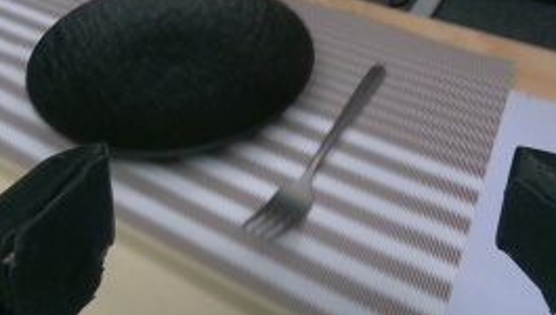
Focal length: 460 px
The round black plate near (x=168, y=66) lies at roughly 13 in from the camera.
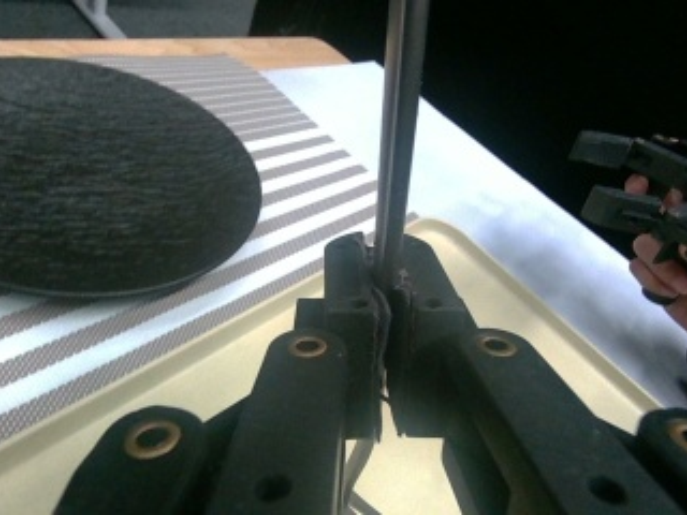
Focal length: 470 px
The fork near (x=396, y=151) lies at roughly 3 in from the camera.
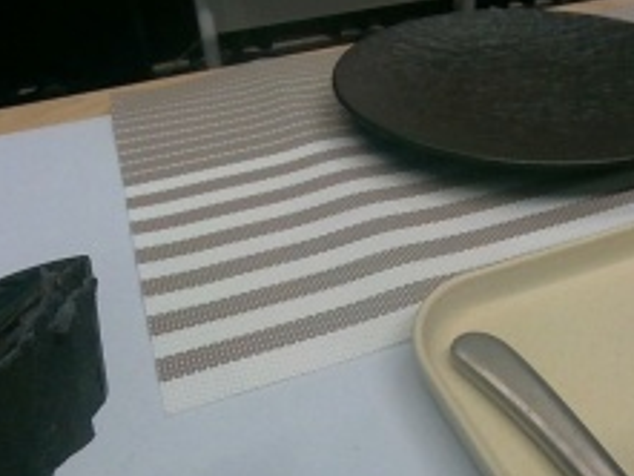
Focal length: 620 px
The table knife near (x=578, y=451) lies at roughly 6 in from the camera.
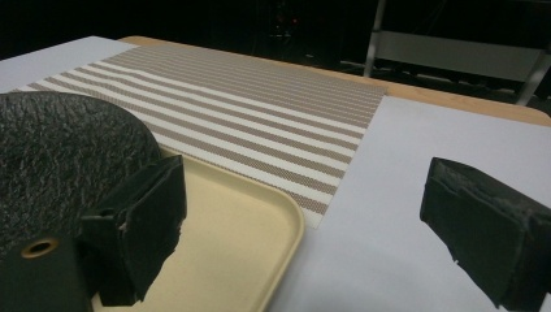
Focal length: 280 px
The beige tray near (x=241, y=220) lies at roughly 8 in from the camera.
